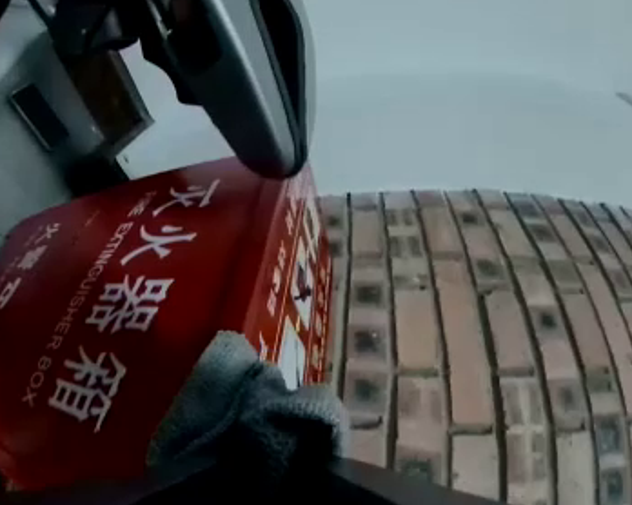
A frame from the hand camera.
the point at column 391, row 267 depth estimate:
402 mm
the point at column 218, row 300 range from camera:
143 mm
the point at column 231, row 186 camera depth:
233 mm
